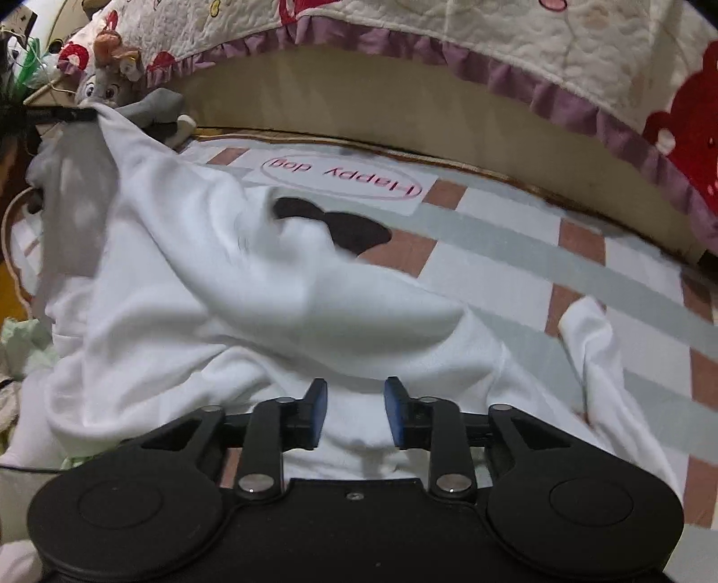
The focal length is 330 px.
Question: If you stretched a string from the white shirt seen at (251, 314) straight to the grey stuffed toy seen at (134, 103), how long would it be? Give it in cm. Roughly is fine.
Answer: Roughly 67 cm

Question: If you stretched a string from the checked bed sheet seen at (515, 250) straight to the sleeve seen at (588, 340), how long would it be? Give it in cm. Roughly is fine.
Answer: Roughly 13 cm

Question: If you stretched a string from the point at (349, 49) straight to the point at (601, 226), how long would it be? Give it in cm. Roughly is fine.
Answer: Roughly 43 cm

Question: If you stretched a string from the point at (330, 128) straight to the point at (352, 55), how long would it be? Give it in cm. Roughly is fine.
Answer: Roughly 15 cm

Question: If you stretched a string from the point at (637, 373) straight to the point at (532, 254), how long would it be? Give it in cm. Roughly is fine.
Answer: Roughly 18 cm

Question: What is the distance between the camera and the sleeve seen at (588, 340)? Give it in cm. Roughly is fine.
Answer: Roughly 26 cm

